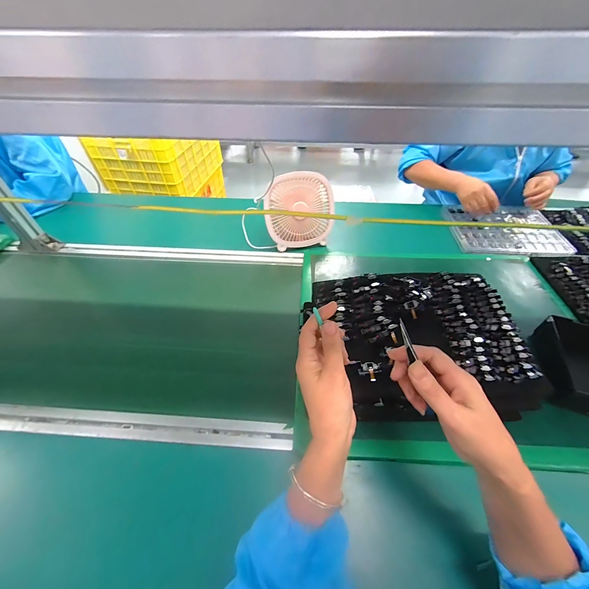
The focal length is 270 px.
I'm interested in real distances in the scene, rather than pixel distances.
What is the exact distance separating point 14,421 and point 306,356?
1.766 feet

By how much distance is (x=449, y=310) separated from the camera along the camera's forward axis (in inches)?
18.09

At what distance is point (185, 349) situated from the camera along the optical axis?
56.4 cm

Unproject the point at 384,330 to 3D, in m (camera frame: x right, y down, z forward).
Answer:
(0.148, 0.059, 0.443)

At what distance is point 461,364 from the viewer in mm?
397

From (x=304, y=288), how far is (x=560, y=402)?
0.487 metres

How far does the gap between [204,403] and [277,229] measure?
1.512 feet

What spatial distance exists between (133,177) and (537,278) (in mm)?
1725

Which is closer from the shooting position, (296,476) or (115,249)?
(296,476)

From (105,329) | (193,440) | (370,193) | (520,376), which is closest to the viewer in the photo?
(520,376)

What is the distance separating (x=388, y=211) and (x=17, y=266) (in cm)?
112.6

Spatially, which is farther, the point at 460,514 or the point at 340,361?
the point at 460,514

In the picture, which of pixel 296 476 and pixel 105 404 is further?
pixel 105 404

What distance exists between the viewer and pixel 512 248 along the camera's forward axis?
27.80 inches

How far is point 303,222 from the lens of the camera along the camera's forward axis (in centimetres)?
74.0

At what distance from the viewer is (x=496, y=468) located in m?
0.229

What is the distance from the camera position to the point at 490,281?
2.113 ft

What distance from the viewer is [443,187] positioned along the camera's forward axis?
85.2 cm

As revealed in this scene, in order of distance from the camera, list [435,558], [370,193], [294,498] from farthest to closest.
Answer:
1. [370,193]
2. [435,558]
3. [294,498]

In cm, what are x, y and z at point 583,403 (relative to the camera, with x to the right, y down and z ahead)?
(43.5, 16.5, 40.4)

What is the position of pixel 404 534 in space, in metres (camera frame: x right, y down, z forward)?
(0.155, 0.334, 0.375)

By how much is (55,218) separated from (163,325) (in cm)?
65.0

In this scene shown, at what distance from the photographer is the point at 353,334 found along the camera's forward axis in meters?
0.448
